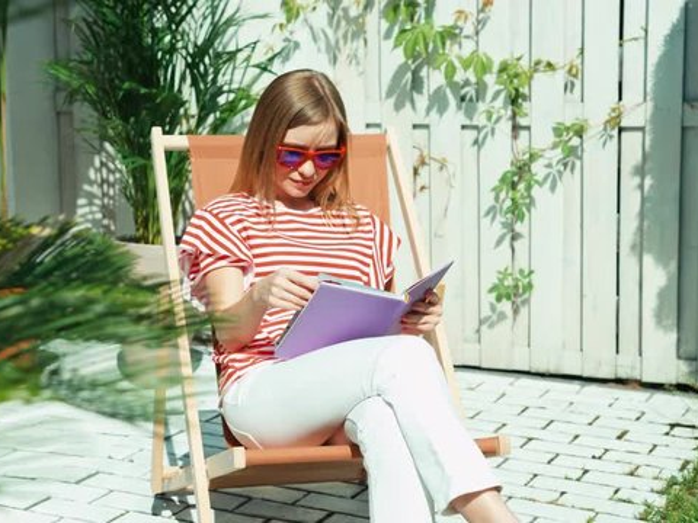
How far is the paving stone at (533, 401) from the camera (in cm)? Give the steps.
Edge pixels: (500, 405), (570, 401)
Physical size ≈ 26.3 cm
Size in the image = √((570 - 500)² + (405 - 401)²) = 70 px
Focal length ≈ 1380 px
Distance = focal length × physical size / size in the image = 1380 × 26.3 / 70 = 518.5 cm
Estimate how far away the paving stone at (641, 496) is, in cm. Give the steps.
Edge pixels: (615, 495), (662, 500)
Physical size ≈ 13.9 cm
Size in the image = √((662 - 615)² + (500 - 495)²) = 47 px
Distance = focal length × physical size / size in the image = 1380 × 13.9 / 47 = 408.1 cm
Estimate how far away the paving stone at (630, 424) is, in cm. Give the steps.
Edge pixels: (594, 420), (668, 430)
Physical size ≈ 26.2 cm
Size in the image = √((668 - 594)² + (430 - 420)²) = 75 px
Distance = focal length × physical size / size in the image = 1380 × 26.2 / 75 = 482.1 cm
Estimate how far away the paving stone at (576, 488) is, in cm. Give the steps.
Edge pixels: (530, 481), (614, 493)
Physical size ≈ 25.7 cm
Size in the image = √((614 - 530)² + (493 - 481)²) = 85 px
Distance = focal length × physical size / size in the image = 1380 × 25.7 / 85 = 417.2 cm
